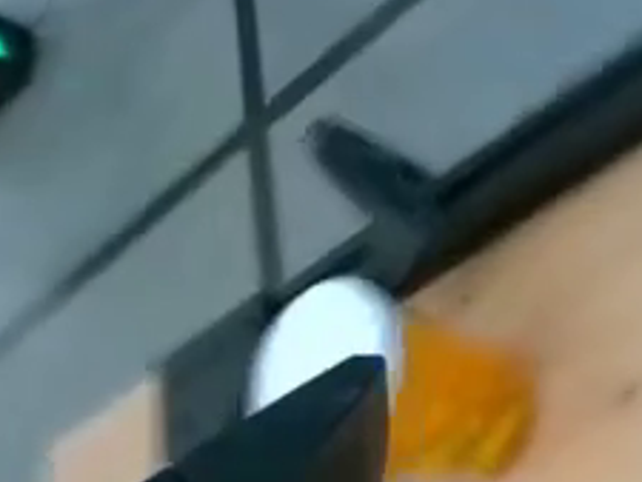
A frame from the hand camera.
In this image, the depth of the spot at pixel 503,52 is roughly 161 centimetres.
The camera sees the spot at pixel 566,469 at a depth of 25 centimetres.
Weighing the spot at pixel 107,7 against the spot at pixel 132,152 for camera distance, the nearer is the spot at pixel 132,152.
The spot at pixel 181,278 sits 217 centimetres from the camera.
The scene depth at the spot at pixel 166,69 is 259 centimetres.
The range from the camera to the spot at pixel 266,121 is 213 centimetres.
The 3D distance between the spot at pixel 181,278 and the spot at pixel 166,69 comes to 69 centimetres.
